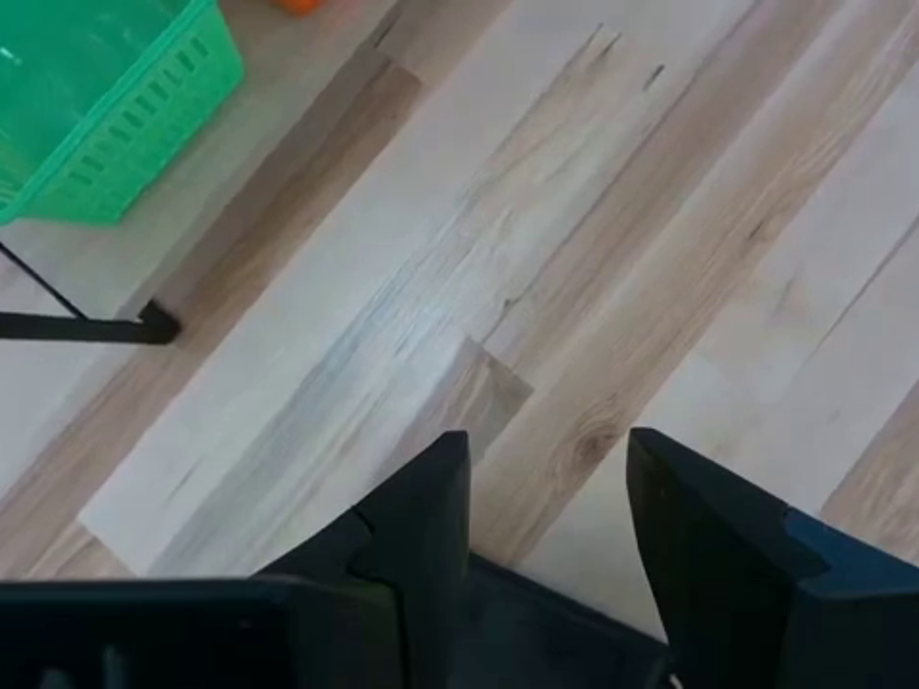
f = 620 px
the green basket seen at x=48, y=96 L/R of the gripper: left
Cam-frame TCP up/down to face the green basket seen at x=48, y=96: up
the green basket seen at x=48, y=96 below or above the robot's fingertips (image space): above
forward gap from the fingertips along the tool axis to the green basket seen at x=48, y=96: 20.2 cm
